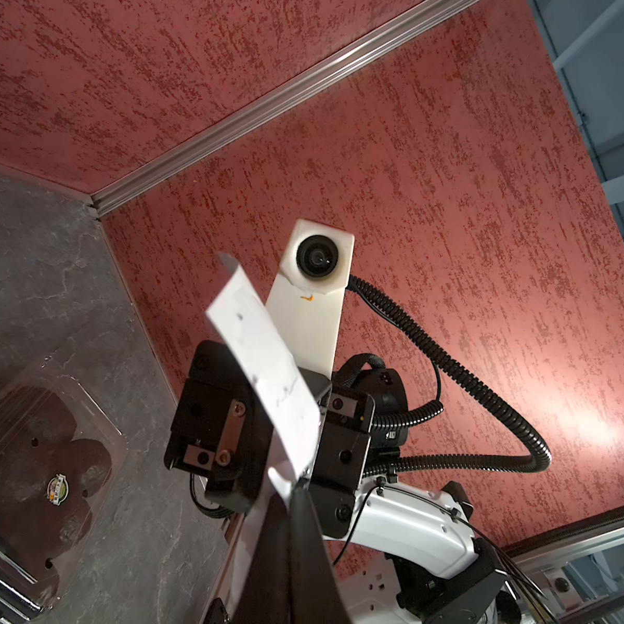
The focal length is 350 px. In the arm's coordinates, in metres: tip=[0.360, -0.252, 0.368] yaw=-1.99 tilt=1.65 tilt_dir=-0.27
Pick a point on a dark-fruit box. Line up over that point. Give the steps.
Dark-fruit box: at (10, 486)
Spot straight below the gripper: left of the image
Error right in the image ≈ 0.024 m
Error up in the image ≈ 0.162 m
Image right, in the arm's axes = (cos(yaw), sin(yaw)) = (cos(-1.99), sin(-1.99)) = (-0.407, -0.913)
Image up, in the arm's axes = (-sin(yaw), cos(yaw)) = (0.913, -0.407)
Move = error right × image right + error up × image up = 0.024 × (-0.407, -0.913) + 0.162 × (0.913, -0.407) = (0.138, -0.088) m
Target = tip + move = (0.360, -0.252) + (0.138, -0.088) = (0.498, -0.340) m
Distance to move = √(0.138² + (-0.088)²) = 0.164 m
Already lined up (within 0.02 m)? 0.164 ≥ 0.02, so no
